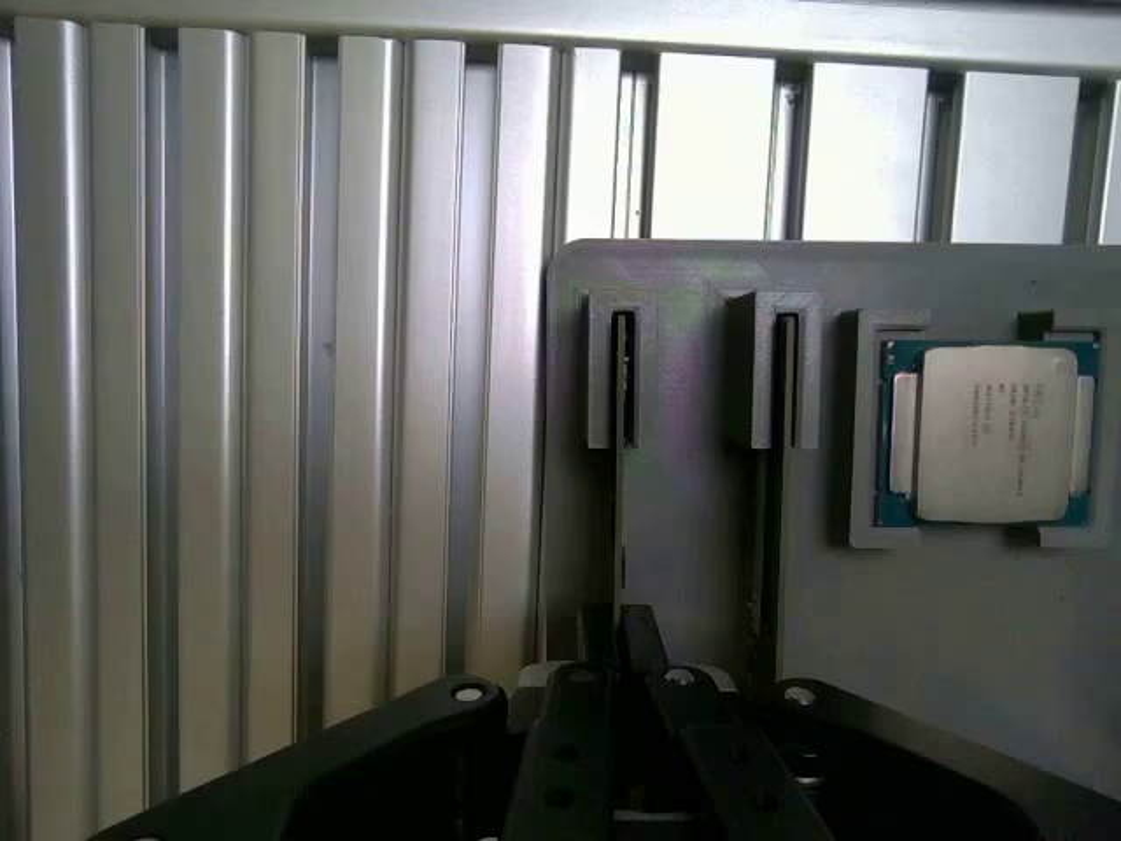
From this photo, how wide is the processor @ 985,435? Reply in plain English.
The physical width of the processor @ 985,435 comes out to 0.051 metres.
